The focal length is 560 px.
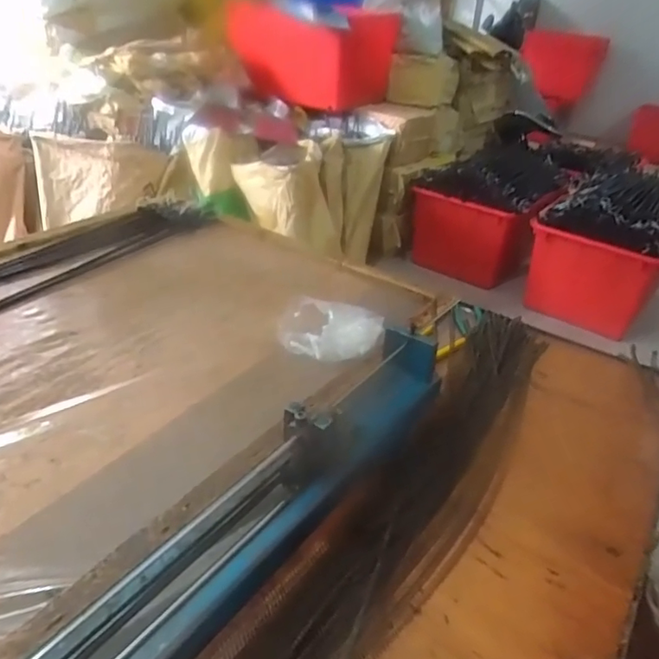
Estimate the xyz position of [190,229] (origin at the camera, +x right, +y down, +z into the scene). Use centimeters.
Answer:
(-32.2, -23.1, 130.4)

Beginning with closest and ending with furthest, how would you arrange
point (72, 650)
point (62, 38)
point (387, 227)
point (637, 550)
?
point (72, 650) < point (637, 550) < point (62, 38) < point (387, 227)

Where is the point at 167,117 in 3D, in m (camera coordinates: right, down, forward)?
(-0.654, -0.856, 2.270)

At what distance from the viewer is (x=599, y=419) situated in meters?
0.79

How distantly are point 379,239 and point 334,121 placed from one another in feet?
2.03

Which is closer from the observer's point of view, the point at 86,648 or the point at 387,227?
the point at 86,648

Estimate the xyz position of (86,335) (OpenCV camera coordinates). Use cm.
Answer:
(-40.1, 0.9, 93.1)

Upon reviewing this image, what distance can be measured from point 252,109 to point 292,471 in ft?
7.66

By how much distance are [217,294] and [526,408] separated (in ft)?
1.89

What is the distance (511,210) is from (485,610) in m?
2.01

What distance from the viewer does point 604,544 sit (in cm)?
64.8

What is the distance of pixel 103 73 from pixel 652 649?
99.92 inches

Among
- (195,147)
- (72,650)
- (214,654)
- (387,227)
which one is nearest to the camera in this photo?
(72,650)

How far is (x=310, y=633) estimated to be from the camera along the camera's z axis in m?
0.52

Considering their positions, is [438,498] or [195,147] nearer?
[438,498]

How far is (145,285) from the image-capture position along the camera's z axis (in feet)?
3.52

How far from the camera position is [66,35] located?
7.568 ft

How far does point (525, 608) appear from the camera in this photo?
57.2 centimetres

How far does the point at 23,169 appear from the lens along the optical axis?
6.727ft

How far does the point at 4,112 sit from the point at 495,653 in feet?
8.82

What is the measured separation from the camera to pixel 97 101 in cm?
230.1

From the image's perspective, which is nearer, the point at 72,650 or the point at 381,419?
the point at 72,650

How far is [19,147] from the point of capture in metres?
2.03
